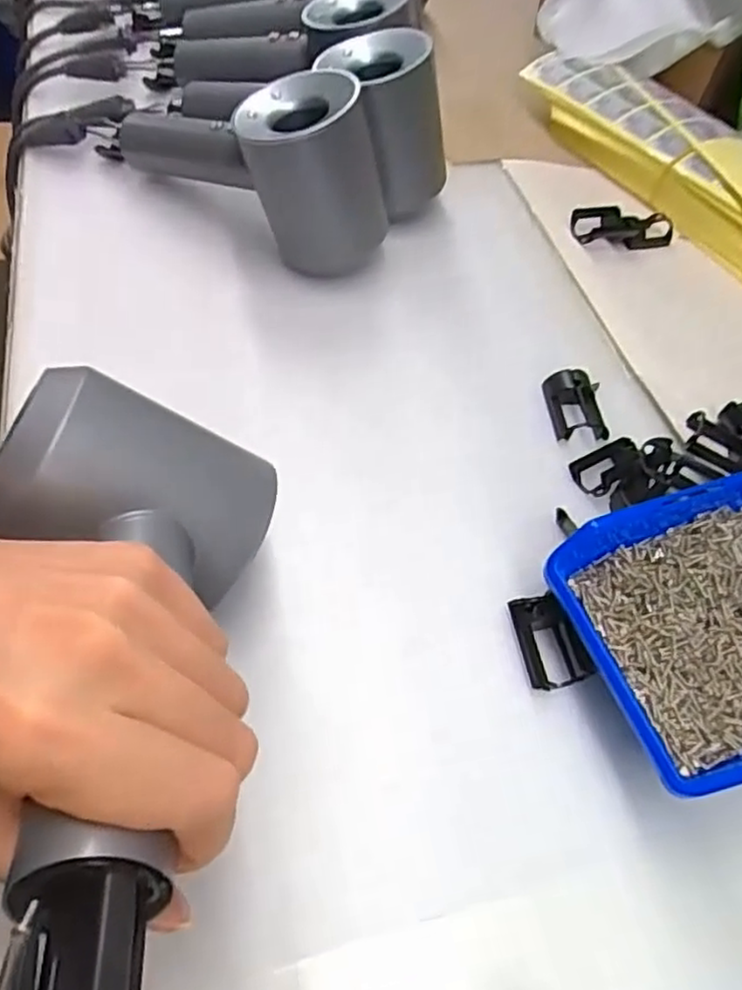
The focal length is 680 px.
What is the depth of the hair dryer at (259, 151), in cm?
44.8
